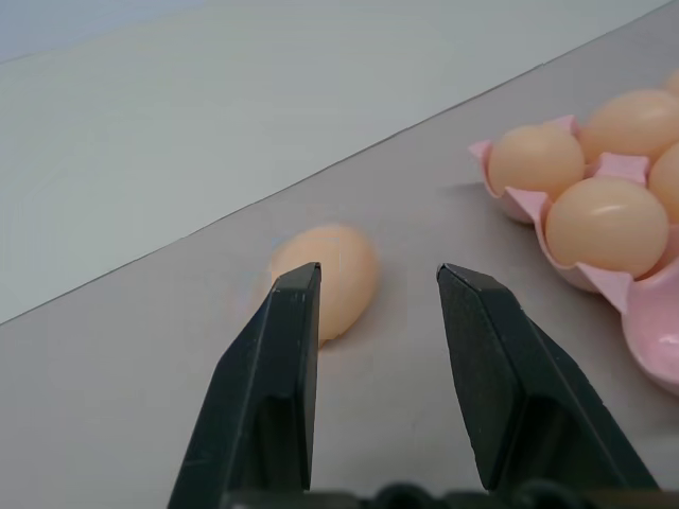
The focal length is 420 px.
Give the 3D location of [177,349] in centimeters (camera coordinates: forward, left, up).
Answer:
(16.1, 6.3, -3.6)

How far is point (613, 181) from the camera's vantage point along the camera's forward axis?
0.145m

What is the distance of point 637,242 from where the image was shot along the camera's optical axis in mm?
137

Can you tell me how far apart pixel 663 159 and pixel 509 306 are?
13.2 centimetres

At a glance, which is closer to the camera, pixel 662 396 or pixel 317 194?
pixel 662 396

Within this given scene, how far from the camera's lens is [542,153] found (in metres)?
0.167

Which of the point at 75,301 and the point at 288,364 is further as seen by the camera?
the point at 75,301

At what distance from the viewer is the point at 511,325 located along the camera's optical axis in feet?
0.231

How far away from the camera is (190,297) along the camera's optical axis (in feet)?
0.585

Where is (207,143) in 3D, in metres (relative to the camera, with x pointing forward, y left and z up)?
(0.265, 0.085, 0.073)

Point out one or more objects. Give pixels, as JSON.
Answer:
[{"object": "egg", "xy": [324, 278]}]

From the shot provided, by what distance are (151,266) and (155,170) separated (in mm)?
82

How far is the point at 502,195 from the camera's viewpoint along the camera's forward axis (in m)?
0.179

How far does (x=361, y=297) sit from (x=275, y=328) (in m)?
0.075

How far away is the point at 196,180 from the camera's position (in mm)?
237

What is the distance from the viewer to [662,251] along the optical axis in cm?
14.0

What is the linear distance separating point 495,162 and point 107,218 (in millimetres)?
197

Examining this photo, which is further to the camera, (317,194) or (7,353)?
(317,194)
